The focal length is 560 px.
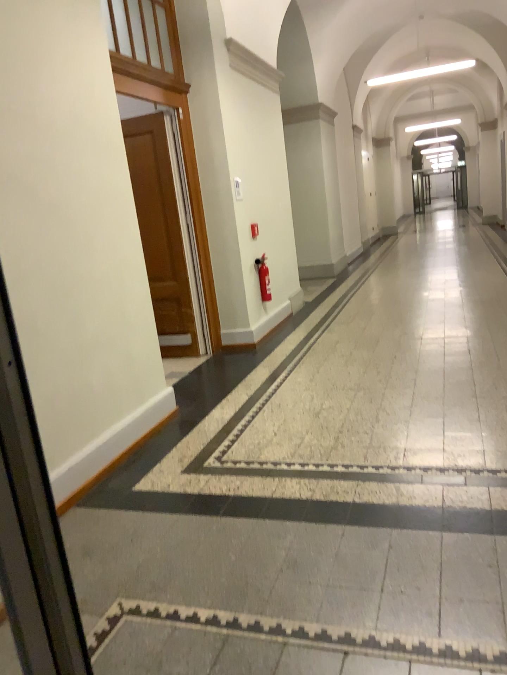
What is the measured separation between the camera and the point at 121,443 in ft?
11.4

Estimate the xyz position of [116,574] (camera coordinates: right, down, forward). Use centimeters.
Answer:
(-56, 101, 233)

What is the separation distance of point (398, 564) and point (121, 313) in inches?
88.0

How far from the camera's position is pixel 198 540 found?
2533 millimetres

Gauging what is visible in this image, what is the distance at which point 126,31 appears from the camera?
4469 millimetres

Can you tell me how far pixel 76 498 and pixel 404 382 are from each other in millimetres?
2504

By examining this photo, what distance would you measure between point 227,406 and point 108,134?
2.07 m

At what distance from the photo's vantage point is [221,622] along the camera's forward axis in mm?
1984

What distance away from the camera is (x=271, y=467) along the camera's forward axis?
10.3ft

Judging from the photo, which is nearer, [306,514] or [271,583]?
[271,583]

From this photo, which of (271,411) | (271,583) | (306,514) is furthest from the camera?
(271,411)

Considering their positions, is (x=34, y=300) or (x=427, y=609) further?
(x=34, y=300)

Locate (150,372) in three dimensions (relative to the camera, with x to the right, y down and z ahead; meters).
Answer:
(-0.71, 0.29, 3.91)

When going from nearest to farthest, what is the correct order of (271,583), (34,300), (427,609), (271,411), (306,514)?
1. (427,609)
2. (271,583)
3. (306,514)
4. (34,300)
5. (271,411)

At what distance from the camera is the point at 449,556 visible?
7.19ft

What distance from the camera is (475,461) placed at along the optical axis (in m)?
2.92

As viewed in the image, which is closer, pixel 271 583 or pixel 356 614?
pixel 356 614

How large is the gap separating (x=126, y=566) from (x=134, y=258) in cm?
207

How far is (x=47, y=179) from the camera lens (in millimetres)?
2961

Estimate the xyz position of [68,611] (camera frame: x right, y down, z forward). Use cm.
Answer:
(-51, 78, 156)

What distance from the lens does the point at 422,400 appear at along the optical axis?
387 cm

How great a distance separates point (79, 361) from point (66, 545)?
0.99 meters

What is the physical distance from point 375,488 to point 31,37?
2.90 meters
